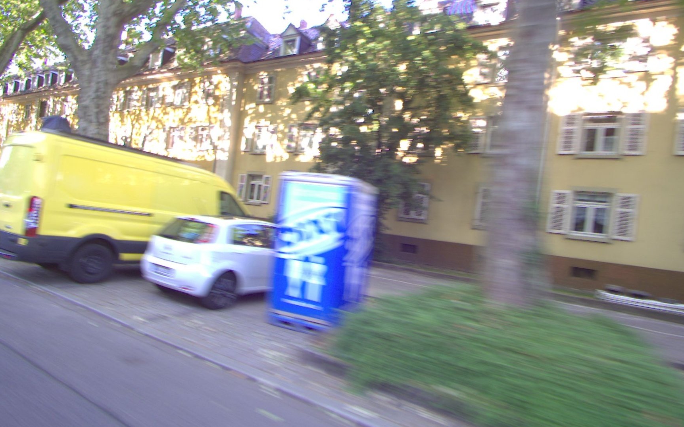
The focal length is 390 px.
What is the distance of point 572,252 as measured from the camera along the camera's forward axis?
47.7 ft

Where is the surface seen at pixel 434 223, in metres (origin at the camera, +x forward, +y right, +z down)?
(17.47, 4.13, 0.43)

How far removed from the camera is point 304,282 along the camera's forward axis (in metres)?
5.70

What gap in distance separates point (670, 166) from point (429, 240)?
8756 millimetres

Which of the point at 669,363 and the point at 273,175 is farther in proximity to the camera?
the point at 273,175

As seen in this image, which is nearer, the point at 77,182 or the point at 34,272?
the point at 77,182

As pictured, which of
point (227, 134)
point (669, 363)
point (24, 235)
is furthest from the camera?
point (227, 134)

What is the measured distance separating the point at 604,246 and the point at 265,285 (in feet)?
42.3

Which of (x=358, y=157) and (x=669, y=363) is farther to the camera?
(x=358, y=157)

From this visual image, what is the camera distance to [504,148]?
4938mm

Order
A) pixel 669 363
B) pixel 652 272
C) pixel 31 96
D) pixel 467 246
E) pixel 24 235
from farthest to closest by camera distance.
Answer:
pixel 31 96
pixel 467 246
pixel 652 272
pixel 24 235
pixel 669 363

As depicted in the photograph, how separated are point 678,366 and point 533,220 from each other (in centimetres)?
371

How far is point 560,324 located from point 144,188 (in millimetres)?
7403

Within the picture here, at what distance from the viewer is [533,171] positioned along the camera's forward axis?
4.83m

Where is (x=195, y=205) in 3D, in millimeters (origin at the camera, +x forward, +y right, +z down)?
(8774, -3276, -169)

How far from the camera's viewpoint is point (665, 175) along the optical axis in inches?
527

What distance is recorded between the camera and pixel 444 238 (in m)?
17.2

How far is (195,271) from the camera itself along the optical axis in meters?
6.01

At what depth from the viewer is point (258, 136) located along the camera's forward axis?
24048mm

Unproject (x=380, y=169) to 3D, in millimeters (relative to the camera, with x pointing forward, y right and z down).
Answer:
(14064, 1392, -1521)

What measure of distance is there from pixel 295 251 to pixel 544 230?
3.40 m

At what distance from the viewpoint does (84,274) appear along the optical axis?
6906 mm

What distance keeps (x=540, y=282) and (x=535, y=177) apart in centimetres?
128
